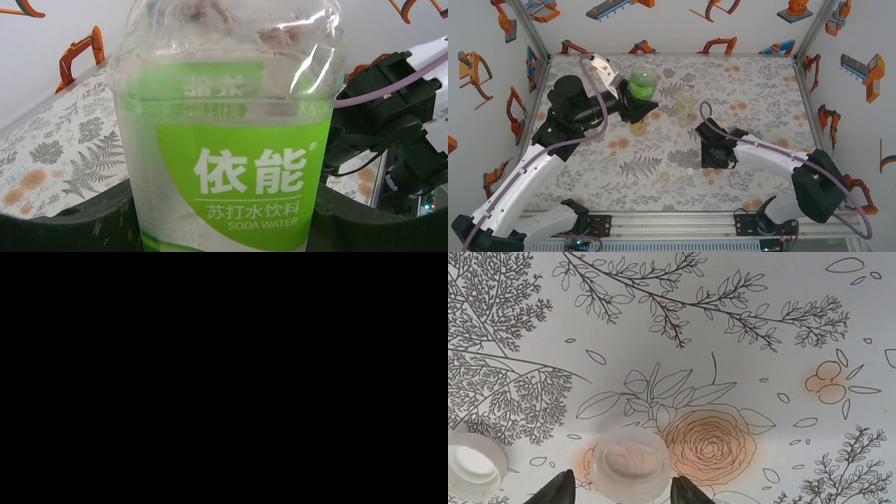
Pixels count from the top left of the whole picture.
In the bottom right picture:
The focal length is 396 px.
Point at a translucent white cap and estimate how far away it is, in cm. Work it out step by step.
Pixel: (632, 464)
Opposite edges: (593, 465), (669, 465)
Size in the image = 669 − 593 = 76 px
True size ≈ 3.3 cm
Distance from the camera = focal length × true size ÷ size in the image = 396 × 3.3 ÷ 76 = 17.2 cm
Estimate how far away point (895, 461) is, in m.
0.159
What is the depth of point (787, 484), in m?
0.170
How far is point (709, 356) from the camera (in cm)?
14.4
